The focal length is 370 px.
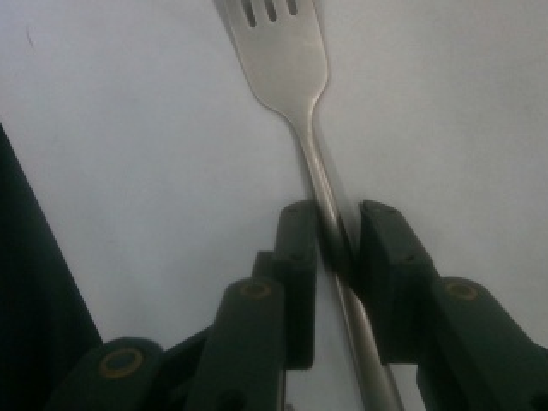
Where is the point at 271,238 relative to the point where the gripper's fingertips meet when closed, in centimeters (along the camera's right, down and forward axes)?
(-1.9, 0.3, 0.0)

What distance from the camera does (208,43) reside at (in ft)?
0.35

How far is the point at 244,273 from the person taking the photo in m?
0.11

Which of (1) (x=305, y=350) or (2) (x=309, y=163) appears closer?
(1) (x=305, y=350)

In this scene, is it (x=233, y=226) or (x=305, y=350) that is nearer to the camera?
(x=305, y=350)

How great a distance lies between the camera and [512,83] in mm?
100

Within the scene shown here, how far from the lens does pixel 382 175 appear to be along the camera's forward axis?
4.18 inches

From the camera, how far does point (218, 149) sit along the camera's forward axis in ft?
0.36

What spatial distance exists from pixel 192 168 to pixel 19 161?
0.05 m

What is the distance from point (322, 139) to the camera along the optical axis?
0.351 ft

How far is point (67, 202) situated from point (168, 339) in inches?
2.01

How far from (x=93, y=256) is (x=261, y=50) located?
79 mm

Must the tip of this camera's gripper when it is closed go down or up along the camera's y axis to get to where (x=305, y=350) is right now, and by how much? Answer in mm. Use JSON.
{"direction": "down", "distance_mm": 20}

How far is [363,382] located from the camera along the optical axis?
102 millimetres

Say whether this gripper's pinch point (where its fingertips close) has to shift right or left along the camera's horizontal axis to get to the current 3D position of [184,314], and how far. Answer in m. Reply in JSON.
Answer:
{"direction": "left", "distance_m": 0.045}

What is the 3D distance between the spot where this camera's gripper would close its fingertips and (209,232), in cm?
3.7

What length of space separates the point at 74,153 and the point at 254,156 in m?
0.05

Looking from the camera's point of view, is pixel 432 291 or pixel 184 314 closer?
pixel 432 291

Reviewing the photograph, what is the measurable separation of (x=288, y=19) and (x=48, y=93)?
7.3 cm

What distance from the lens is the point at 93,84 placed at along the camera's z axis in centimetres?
11.2

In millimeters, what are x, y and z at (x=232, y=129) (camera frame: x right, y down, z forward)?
(-12, -22, 109)

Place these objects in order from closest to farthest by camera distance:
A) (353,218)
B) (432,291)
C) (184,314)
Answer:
(432,291) < (353,218) < (184,314)

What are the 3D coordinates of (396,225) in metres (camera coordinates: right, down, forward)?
(0.027, 0.004, 0.081)

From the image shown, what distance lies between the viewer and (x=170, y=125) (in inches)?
4.36

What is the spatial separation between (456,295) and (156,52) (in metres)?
0.10

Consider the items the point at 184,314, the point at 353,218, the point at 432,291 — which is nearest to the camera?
the point at 432,291

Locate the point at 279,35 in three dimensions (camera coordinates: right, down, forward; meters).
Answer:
(0.002, -0.048, 0.106)
